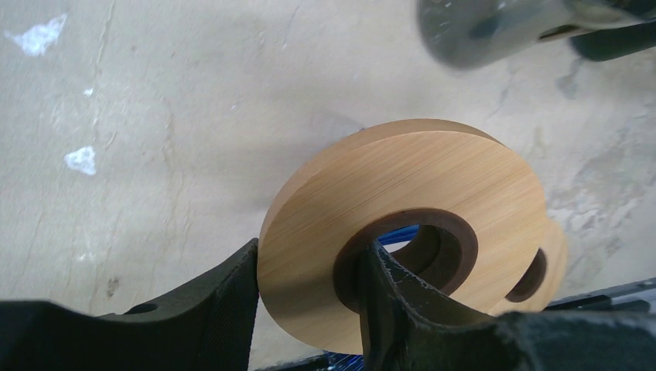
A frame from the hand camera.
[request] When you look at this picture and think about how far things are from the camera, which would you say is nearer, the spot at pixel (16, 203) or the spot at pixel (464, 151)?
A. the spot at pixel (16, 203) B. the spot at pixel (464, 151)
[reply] B
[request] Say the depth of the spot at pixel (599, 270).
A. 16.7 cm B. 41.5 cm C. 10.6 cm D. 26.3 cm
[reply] B
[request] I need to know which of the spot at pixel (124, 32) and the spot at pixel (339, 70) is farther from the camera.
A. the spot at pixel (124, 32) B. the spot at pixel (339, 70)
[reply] B
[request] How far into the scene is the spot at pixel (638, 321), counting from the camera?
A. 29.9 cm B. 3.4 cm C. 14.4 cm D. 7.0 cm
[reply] B
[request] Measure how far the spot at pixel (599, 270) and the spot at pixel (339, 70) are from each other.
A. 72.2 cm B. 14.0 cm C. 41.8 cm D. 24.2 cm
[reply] C
